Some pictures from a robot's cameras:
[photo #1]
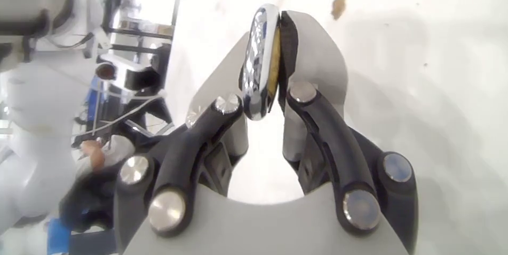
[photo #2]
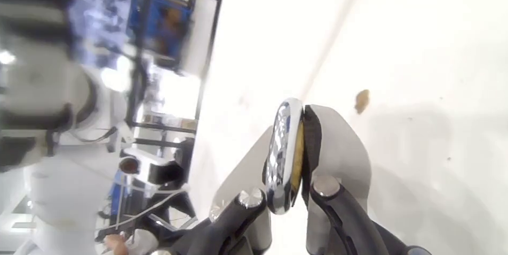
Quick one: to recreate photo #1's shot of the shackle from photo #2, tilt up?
no
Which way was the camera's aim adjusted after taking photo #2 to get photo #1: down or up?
down
